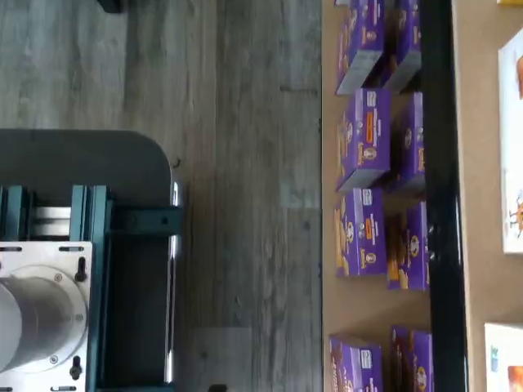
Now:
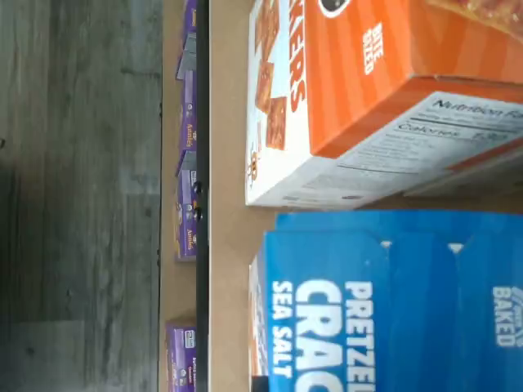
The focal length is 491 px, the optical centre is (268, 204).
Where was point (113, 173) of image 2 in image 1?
[274, 188]
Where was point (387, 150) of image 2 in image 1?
out of view
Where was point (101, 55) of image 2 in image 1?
[262, 76]
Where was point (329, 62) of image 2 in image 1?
out of view
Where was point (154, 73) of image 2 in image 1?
[312, 89]
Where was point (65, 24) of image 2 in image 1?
[230, 48]
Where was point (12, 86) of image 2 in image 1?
[185, 110]
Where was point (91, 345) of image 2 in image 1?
[257, 352]
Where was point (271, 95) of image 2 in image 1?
out of view
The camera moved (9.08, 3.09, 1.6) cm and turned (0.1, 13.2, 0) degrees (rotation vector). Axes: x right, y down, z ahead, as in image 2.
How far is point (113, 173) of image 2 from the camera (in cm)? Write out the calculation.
Same point in image 1: (274, 188)
Lens distortion: small
Corrected for the turn = (274, 188) rotated by (-0.1, -13.2, 0) degrees = (159, 188)
Shift in x = 159 − 113 = 46 px
Pixels from centre = 159 − 268 = -109 px
Depth = (focal length × move right − pixels from centre × move ahead) / shift = (491 × 9.08 − (-109) × 1.6) / 46 = (4458.28 − (-174.4)) / 46 = 4632.68 / 46 = 100.7 cm
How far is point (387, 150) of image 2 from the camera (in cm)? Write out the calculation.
Same point in image 1: out of view, so can't triangulate
Depth ≈ 19.5 cm
